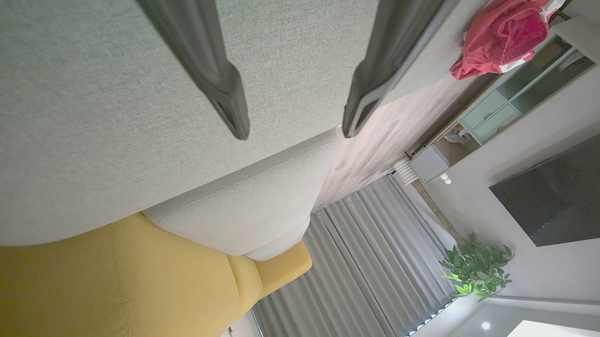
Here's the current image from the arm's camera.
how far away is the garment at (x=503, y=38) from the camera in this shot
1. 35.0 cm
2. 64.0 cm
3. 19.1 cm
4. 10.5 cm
1.

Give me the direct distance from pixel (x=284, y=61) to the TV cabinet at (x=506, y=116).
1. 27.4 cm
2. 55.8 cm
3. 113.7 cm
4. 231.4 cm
4.

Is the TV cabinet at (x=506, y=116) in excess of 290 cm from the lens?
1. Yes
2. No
2.

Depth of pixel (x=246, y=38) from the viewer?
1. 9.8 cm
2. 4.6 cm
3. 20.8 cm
3.

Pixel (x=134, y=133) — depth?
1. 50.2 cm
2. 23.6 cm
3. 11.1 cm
2.

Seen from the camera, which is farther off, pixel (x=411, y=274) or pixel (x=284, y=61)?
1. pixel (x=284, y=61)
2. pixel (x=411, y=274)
2.

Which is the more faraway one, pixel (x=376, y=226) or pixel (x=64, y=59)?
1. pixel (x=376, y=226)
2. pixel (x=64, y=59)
1.

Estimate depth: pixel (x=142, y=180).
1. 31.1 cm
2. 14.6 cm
1.

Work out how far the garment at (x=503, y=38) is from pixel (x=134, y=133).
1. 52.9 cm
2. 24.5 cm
1.

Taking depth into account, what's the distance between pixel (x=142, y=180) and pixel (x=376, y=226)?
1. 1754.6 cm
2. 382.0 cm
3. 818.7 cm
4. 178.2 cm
2.

